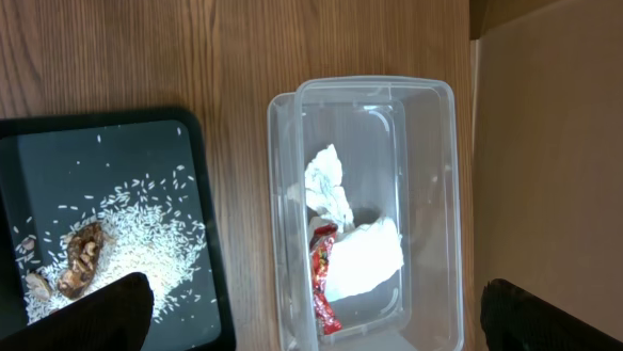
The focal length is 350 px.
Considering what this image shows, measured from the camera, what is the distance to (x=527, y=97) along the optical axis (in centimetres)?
48.8

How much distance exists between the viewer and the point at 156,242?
14.33 inches

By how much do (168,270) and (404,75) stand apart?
38.7cm

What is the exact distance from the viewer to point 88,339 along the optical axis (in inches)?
2.82

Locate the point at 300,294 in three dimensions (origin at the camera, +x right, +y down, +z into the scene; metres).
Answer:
(-0.012, 0.126, 0.369)

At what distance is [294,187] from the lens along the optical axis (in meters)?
0.34

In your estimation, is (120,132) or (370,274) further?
(370,274)

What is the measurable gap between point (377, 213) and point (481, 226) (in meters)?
0.22

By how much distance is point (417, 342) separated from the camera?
1.386 feet

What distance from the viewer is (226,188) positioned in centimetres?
39.2

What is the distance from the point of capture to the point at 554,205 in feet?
1.46

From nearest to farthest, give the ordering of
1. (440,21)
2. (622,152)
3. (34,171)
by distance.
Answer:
(34,171), (622,152), (440,21)

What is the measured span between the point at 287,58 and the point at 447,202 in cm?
25.3

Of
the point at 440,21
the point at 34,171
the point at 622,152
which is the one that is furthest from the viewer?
the point at 440,21

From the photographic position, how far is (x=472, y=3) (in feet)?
1.85

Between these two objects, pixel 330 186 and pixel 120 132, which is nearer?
pixel 120 132

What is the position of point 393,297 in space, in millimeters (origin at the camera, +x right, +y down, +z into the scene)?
(115, 170, 484)

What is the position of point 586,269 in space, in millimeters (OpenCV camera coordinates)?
(330, 113, 404)

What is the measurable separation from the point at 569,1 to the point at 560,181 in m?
0.23

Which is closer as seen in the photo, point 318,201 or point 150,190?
point 150,190

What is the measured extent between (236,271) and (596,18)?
0.53 m

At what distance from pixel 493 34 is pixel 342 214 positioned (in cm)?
39.7

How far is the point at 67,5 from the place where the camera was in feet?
1.08
